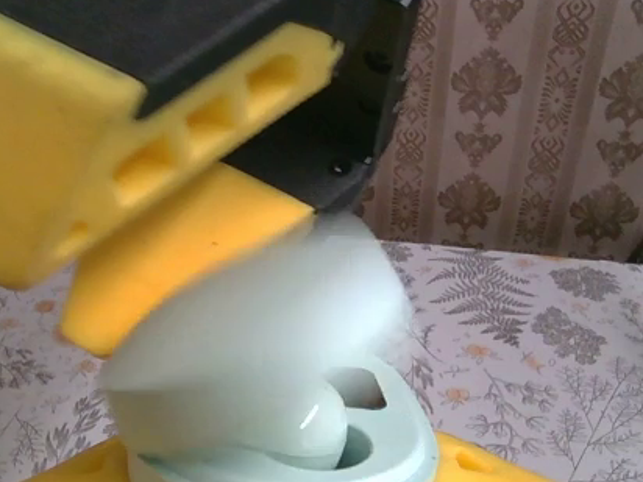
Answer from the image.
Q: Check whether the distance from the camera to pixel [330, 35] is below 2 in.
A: No.
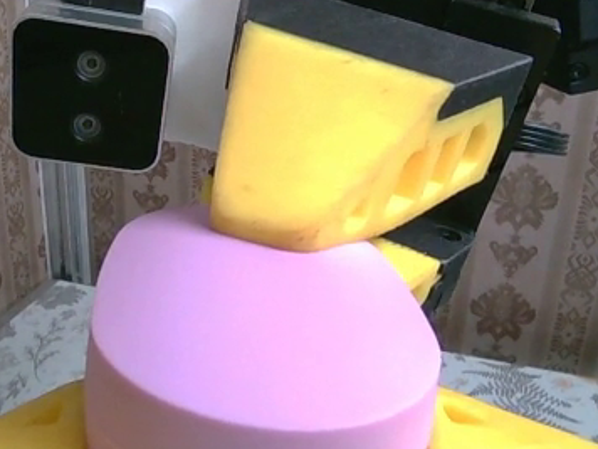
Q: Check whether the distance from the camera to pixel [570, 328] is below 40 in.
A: Yes.
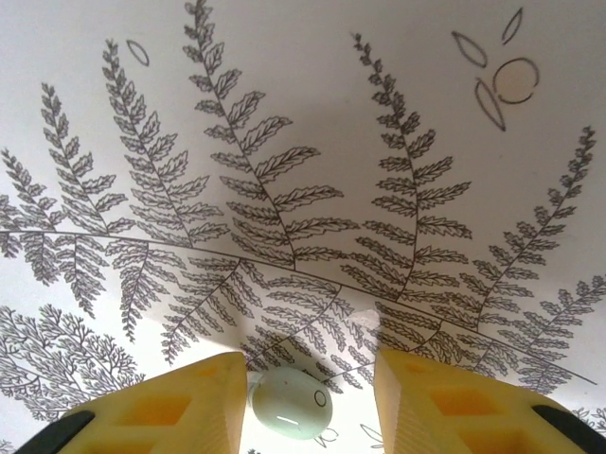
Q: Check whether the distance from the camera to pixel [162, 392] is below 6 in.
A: Yes.
